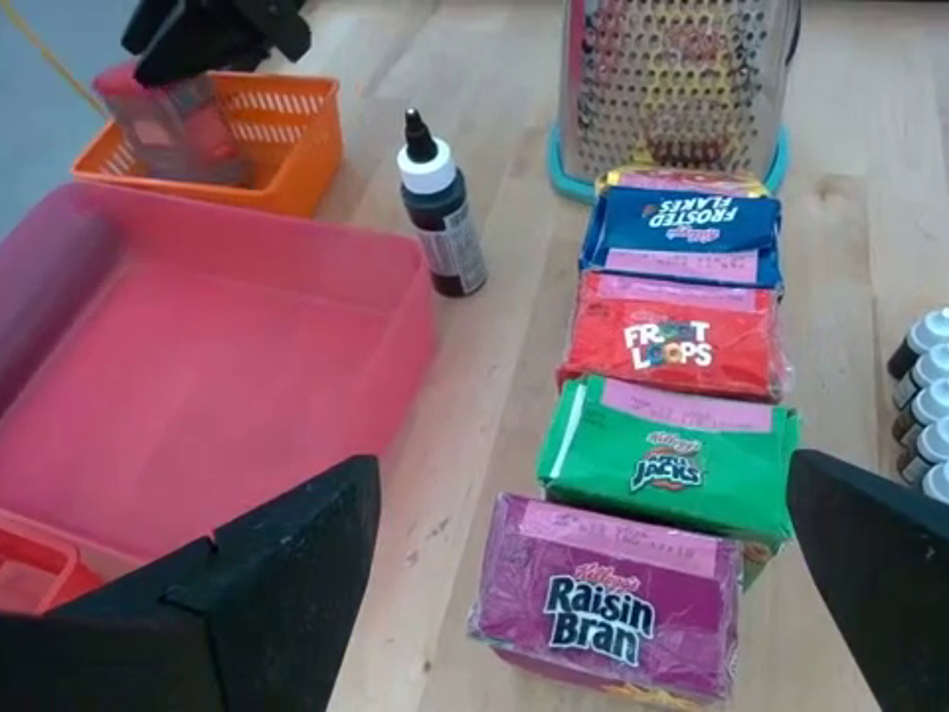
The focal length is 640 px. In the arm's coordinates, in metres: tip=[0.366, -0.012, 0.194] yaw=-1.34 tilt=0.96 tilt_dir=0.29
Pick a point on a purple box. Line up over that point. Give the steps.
Purple box: at (609, 592)
Going straight down, the gripper lands at: (582, 596)
Error right in the image: about 0.007 m
Error up in the image: about 0.000 m
Image right, in the arm's axes = (cos(yaw), sin(yaw)) = (cos(-1.34), sin(-1.34)) = (0.229, -0.973)
Image up, in the arm's axes = (-sin(yaw), cos(yaw)) = (0.973, 0.229)
Move = error right * image right + error up * image up = 0.007 * (0.229, -0.973) + 0.000 * (0.973, 0.229) = (0.002, -0.007) m
Goal = tip + move = (0.366, -0.012) + (0.002, -0.007) = (0.368, -0.019) m
Distance to move = sqrt(0.002^2 + (-0.007)^2) = 0.007 m
Lined up to begin with (within 0.02 m)? 0.007 < 0.02, so yes
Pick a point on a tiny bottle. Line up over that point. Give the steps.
Tiny bottle: at (936, 329)
Going straight down, the gripper lands at: (582, 596)
Error right in the image: about 0.171 m
Error up in the image: about 0.136 m
Image right, in the arm's axes = (cos(yaw), sin(yaw)) = (cos(-1.34), sin(-1.34)) = (0.229, -0.973)
Image up, in the arm's axes = (-sin(yaw), cos(yaw)) = (0.973, 0.229)
Move = error right * image right + error up * image up = 0.171 * (0.229, -0.973) + 0.136 * (0.973, 0.229) = (0.171, -0.135) m
Goal = tip + move = (0.366, -0.012) + (0.171, -0.135) = (0.537, -0.147) m
Distance to move = sqrt(0.171^2 + (-0.135)^2) = 0.218 m
Lined up to begin with (within 0.02 m)? 0.218 >= 0.02, so no
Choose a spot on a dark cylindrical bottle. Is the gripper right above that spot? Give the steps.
Dark cylindrical bottle: at (433, 188)
Going straight down, the gripper lands at: (582, 596)
Error right in the image: about -0.063 m
Error up in the image: about 0.207 m
Image right, in the arm's axes = (cos(yaw), sin(yaw)) = (cos(-1.34), sin(-1.34)) = (0.229, -0.973)
Image up, in the arm's axes = (-sin(yaw), cos(yaw)) = (0.973, 0.229)
Move = error right * image right + error up * image up = -0.063 * (0.229, -0.973) + 0.207 * (0.973, 0.229) = (0.187, 0.109) m
Goal = tip + move = (0.366, -0.012) + (0.187, 0.109) = (0.553, 0.097) m
Distance to move = sqrt(0.187^2 + 0.109^2) = 0.216 m
Lined up (within 0.02 m)? 0.216 >= 0.02, so no
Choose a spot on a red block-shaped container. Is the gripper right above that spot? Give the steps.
Red block-shaped container: at (180, 345)
Going straight down, the gripper lands at: (582, 596)
Error right in the image: about -0.237 m
Error up in the image: about 0.185 m
Image right, in the arm's axes = (cos(yaw), sin(yaw)) = (cos(-1.34), sin(-1.34)) = (0.229, -0.973)
Image up, in the arm's axes = (-sin(yaw), cos(yaw)) = (0.973, 0.229)
Move = error right * image right + error up * image up = -0.237 * (0.229, -0.973) + 0.185 * (0.973, 0.229) = (0.126, 0.273) m
Goal = tip + move = (0.366, -0.012) + (0.126, 0.273) = (0.492, 0.261) m
Distance to move = sqrt(0.126^2 + 0.273^2) = 0.301 m
Lined up (within 0.02 m)? 0.301 >= 0.02, so no
